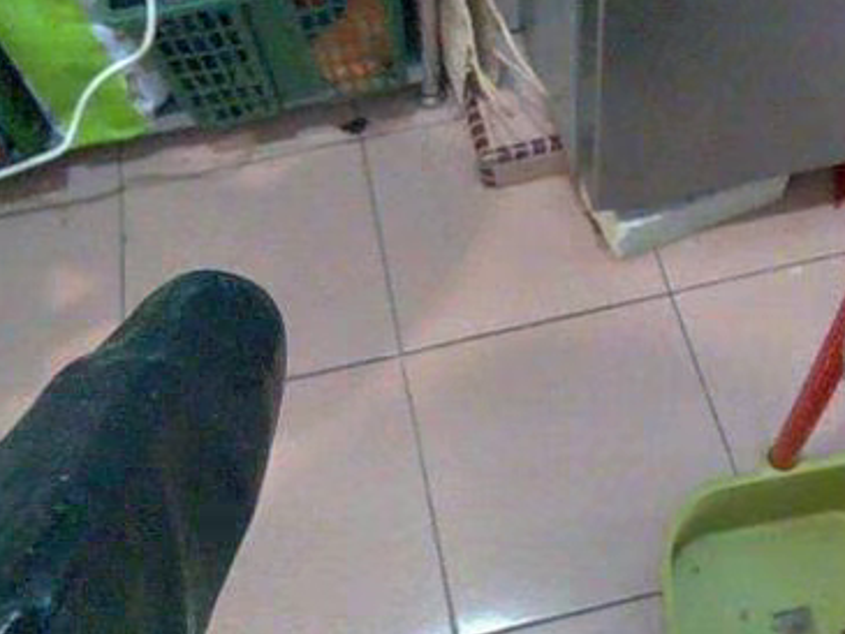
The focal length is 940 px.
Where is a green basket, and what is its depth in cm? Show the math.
Pixel: (255, 49)
Endpoints: (165, 74), (402, 11)
Size in pixels = sqrt((402 - 165)^2 + (74 - 11)^2) = 245 px
Actual size: about 25.2 cm
Distance = focal length * actual size / size in pixels = 940 * 25.2 / 245 = 96.7 cm
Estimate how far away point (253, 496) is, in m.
0.10
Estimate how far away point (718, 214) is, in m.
0.99
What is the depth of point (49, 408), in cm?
7.2
